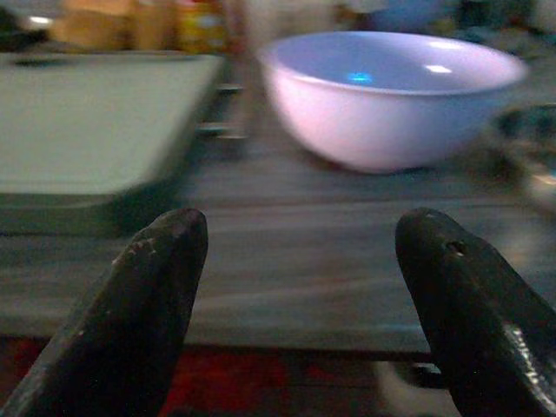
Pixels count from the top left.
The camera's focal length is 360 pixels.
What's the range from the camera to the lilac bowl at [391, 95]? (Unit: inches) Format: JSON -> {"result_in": 6.7}
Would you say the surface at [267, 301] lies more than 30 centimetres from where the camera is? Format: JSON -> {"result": false}
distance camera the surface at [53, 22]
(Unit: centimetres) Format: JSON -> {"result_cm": 42.7}
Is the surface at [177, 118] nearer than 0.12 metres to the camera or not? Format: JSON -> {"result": false}
